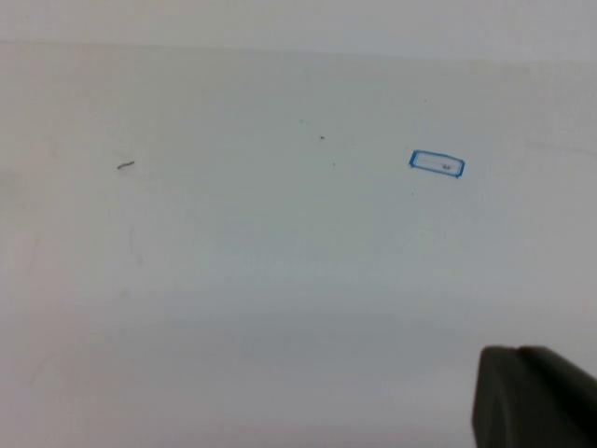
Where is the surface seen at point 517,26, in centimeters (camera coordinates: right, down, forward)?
(20.6, -18.6, 51.8)

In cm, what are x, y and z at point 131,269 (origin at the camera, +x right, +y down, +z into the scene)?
(-9.0, 2.2, 32.2)

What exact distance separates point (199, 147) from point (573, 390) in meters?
0.345

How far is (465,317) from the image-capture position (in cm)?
30.5

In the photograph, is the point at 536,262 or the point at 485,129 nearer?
the point at 536,262

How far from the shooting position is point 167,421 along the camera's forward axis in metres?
0.258

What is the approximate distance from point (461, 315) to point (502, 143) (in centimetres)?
17.4

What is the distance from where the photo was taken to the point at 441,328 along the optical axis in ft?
0.981

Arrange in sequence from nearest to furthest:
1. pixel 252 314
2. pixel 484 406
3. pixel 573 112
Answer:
pixel 484 406, pixel 252 314, pixel 573 112

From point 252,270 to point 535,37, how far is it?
37.6 centimetres

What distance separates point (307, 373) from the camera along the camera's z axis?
0.277 meters

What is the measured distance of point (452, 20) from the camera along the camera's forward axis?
0.514 meters

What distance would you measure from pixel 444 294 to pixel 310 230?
0.291 ft

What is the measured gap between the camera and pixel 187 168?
0.389 m

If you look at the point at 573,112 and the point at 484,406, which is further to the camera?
the point at 573,112

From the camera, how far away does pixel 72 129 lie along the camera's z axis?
0.416 metres

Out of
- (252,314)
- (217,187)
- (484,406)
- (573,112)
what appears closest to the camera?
(484,406)

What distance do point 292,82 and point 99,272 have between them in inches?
9.53

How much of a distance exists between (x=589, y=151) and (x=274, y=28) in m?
0.282

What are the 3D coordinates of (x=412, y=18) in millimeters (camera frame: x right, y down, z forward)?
(110, -192, 514)

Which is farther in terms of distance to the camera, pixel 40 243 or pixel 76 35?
pixel 76 35

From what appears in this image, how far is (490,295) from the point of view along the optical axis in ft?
1.038

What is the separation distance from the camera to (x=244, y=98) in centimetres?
45.6
